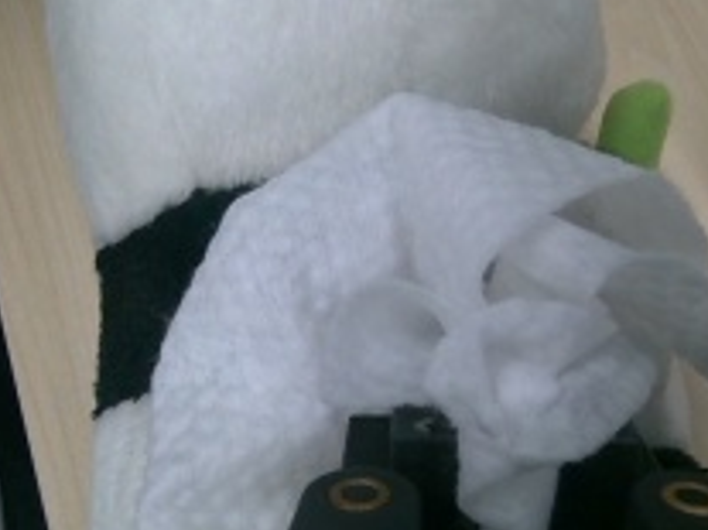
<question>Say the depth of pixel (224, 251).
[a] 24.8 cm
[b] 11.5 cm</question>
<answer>b</answer>
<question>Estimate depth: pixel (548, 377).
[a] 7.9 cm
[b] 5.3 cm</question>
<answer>a</answer>
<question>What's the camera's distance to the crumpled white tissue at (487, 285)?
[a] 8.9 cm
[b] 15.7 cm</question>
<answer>a</answer>
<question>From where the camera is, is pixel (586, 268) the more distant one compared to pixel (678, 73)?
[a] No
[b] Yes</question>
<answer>a</answer>
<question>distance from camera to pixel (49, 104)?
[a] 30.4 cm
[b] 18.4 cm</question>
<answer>a</answer>
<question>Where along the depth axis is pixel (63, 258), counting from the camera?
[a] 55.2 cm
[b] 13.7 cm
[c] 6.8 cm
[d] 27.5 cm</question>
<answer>d</answer>
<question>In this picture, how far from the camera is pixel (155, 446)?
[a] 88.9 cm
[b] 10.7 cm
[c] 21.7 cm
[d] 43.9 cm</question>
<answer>b</answer>
